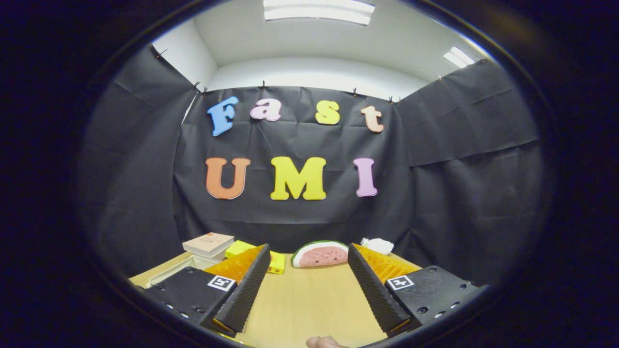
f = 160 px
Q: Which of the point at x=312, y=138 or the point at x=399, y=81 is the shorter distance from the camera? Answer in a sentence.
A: It looks like the point at x=312, y=138 is nearer.
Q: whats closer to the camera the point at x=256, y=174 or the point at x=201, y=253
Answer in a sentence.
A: That would be the point at x=201, y=253.
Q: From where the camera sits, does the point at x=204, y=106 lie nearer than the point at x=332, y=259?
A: no
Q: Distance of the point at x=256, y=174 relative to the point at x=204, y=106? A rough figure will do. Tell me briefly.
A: Roughly 102 cm in a straight line.
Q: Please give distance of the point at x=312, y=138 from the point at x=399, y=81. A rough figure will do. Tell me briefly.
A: About 153 cm apart.
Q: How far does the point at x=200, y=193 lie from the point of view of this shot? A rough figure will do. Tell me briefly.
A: 89 cm from the camera.
